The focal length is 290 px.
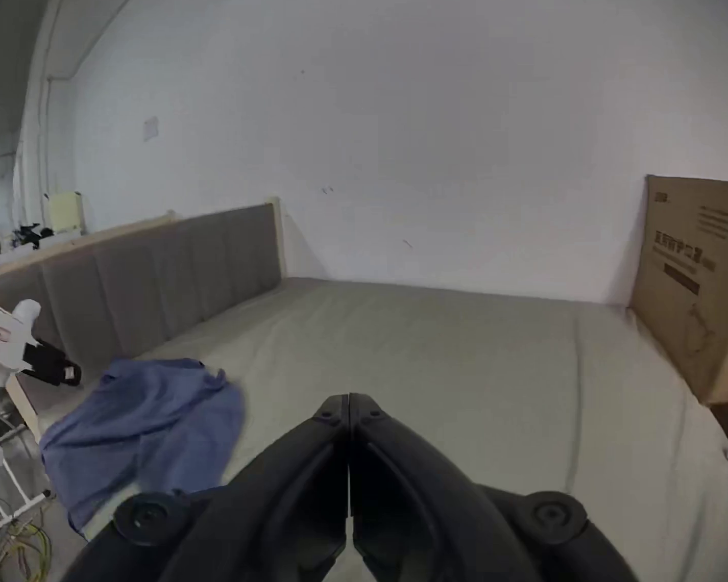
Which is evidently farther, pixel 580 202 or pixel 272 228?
pixel 272 228

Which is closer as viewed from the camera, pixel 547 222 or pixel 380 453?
pixel 380 453

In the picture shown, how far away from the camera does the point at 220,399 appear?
1.652 ft

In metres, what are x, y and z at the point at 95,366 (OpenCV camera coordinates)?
(-0.695, 0.209, 0.521)

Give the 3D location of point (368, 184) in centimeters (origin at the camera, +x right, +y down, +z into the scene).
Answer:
(2.2, -41.0, 106.8)

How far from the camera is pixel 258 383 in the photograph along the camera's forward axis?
585 mm

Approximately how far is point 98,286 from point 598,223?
1540 millimetres

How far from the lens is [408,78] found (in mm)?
862

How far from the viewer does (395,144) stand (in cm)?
97.6

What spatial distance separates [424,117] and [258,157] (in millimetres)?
774

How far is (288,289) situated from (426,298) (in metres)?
0.551

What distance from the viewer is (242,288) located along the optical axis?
1056 millimetres

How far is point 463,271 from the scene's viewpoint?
104.7 centimetres

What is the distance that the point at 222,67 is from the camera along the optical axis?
108.9 centimetres

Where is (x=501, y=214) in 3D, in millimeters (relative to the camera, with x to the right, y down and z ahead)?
(484, -263, 927)

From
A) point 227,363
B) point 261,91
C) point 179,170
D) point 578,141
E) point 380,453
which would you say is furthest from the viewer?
point 179,170

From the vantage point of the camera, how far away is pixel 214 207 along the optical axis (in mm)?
1412

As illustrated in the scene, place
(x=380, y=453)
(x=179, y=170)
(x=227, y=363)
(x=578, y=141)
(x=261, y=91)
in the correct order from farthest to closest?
(x=179, y=170)
(x=261, y=91)
(x=578, y=141)
(x=227, y=363)
(x=380, y=453)

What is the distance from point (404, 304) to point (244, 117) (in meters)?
1.144

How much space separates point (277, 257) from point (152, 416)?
923mm

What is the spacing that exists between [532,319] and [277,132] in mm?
1241

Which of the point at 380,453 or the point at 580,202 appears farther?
the point at 580,202

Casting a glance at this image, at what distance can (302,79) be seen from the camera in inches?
39.00
